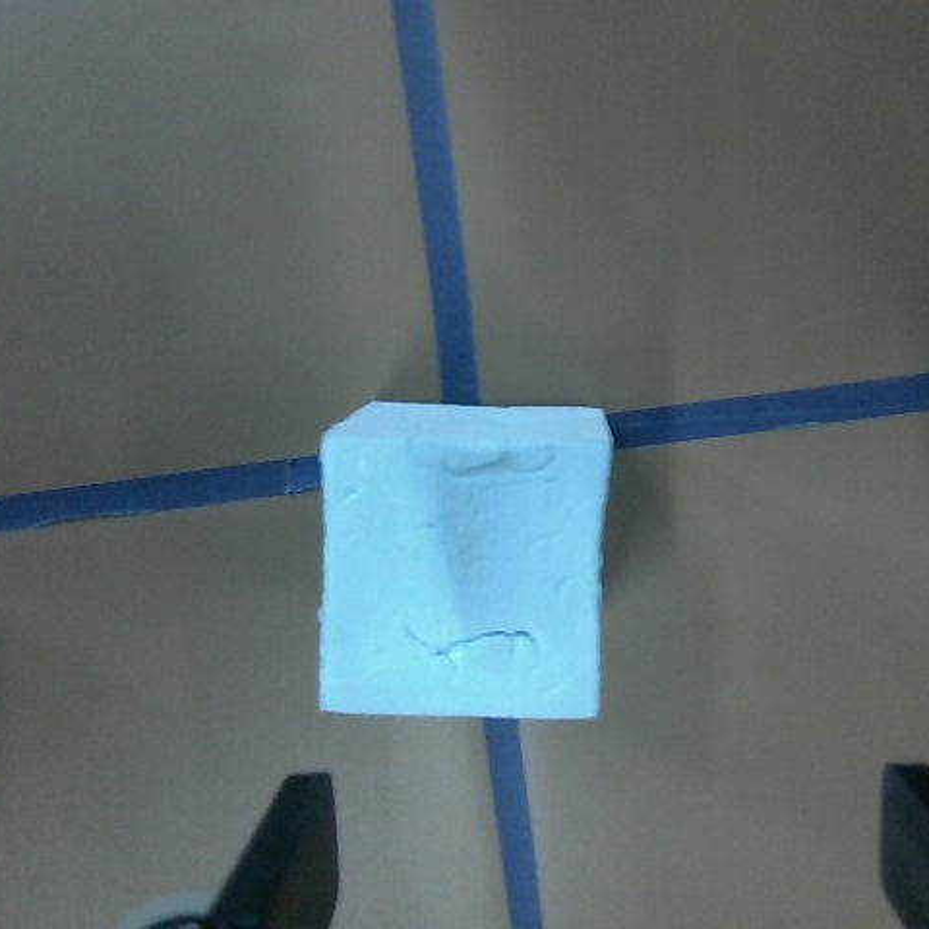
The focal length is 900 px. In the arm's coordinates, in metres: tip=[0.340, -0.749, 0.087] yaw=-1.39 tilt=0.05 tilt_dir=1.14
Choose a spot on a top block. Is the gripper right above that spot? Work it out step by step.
Top block: pixel (465, 511)
Spot straight below the gripper: (598, 724)
Error right in the image ~ -0.026 m
Error up in the image ~ 0.046 m
Image right, in the arm's axes = (cos(yaw), sin(yaw)) = (cos(-1.39), sin(-1.39)) = (0.180, -0.984)
Image up, in the arm's axes = (-sin(yaw), cos(yaw)) = (0.984, 0.180)
Move = error right * image right + error up * image up = -0.026 * (0.180, -0.984) + 0.046 * (0.984, 0.180) = (0.041, 0.034) m
New position = tip + move = (0.340, -0.749) + (0.041, 0.034) = (0.381, -0.715) m
Length of the move = sqrt(0.041**2 + 0.034**2) = 0.053 m
Lined up (within 0.02 m)? 0.053 >= 0.02, so no
